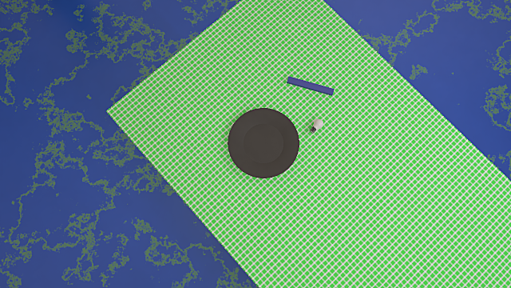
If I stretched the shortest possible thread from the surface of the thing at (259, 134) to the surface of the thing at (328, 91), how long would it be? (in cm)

~8.6 cm.

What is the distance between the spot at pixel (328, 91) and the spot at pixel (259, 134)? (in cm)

~21.7 cm.

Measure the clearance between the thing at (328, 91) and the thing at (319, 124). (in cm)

~7.6 cm.

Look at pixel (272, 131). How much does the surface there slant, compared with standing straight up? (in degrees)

~89 deg.

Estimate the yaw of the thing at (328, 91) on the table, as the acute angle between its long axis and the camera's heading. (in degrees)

~75 deg.

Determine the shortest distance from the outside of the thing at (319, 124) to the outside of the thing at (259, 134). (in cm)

~3.1 cm.

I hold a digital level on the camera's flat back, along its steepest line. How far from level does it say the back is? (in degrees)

~11 deg.

